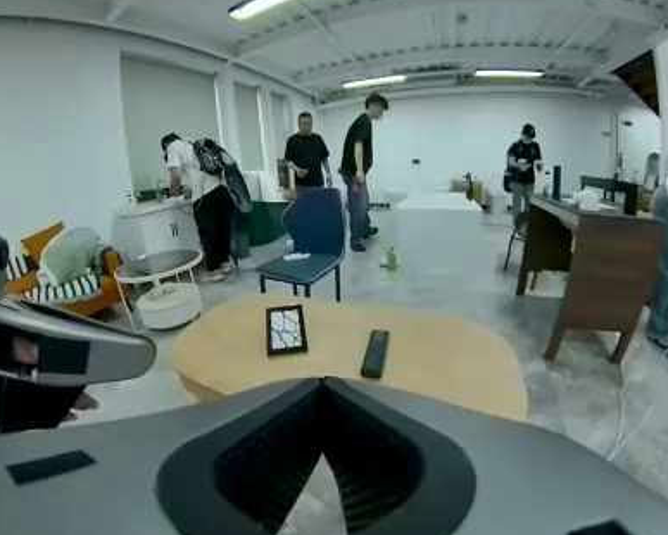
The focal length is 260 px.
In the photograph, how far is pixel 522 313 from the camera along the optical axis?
154.9 centimetres

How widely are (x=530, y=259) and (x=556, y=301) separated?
0.417 meters

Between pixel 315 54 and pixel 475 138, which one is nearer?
pixel 315 54

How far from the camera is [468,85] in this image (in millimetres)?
4201

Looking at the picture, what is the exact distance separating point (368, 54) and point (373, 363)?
495.9 cm

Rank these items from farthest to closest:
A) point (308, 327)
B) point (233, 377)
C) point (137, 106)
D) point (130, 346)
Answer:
point (137, 106)
point (308, 327)
point (233, 377)
point (130, 346)

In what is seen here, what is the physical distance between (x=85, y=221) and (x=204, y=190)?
118.0 cm

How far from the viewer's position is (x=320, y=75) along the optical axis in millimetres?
4189

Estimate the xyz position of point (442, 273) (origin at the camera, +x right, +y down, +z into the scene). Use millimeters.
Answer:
(990, 62, 2280)

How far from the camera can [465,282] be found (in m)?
2.071

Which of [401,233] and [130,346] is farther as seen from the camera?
[401,233]

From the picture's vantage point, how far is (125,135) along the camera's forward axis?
2.044 m

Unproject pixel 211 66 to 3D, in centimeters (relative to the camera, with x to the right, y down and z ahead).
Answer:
(-169.5, -278.2, 279.2)

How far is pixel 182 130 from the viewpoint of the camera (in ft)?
8.928

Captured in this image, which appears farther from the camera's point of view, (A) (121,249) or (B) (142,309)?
(A) (121,249)

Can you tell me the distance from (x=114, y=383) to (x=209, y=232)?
161.2 centimetres

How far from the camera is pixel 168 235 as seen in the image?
2.224 meters

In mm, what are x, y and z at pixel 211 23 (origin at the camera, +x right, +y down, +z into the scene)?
(-1465, -2931, 2173)

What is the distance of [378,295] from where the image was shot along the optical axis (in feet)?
6.440

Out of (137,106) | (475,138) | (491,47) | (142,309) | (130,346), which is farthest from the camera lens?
(475,138)

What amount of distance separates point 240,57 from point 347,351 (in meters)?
4.158

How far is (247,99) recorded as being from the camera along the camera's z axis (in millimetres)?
3778

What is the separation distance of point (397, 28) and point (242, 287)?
3982 mm
